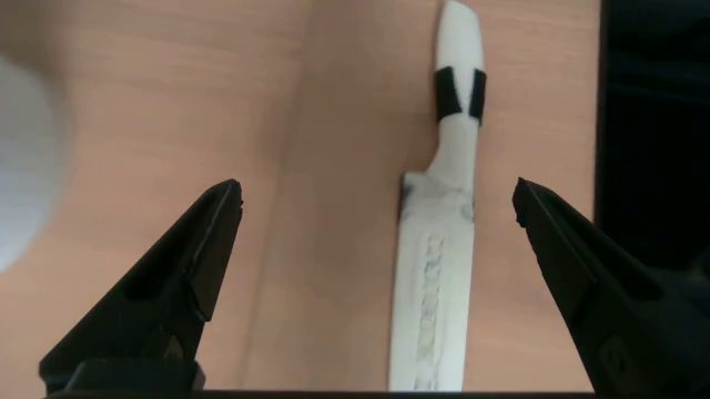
[request] Depth reading at the slim white knife seen at [437, 255]?
A. 12 cm
B. 23 cm
[reply] B
[request] Find the distance between the spot at pixel [142, 245] and the camera.
A. 13 cm
B. 23 cm
C. 7 cm
D. 4 cm
[reply] B
[request] Does the camera see the spot at pixel [234, 58] at a greater distance than the spot at pixel [529, 348]?
A. No
B. Yes
[reply] B
